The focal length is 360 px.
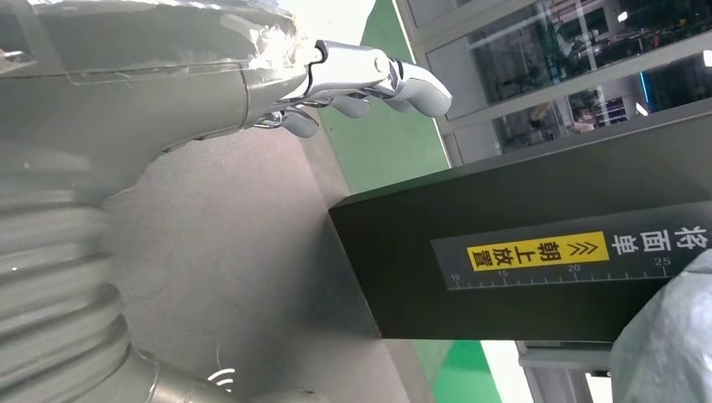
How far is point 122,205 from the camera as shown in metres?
0.191
